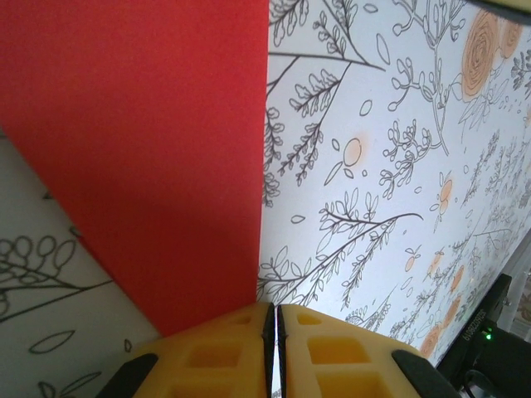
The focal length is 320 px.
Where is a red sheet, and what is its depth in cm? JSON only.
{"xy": [133, 101], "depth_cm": 5.2}
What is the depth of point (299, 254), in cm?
9.7
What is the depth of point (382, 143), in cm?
11.0
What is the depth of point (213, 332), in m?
0.07
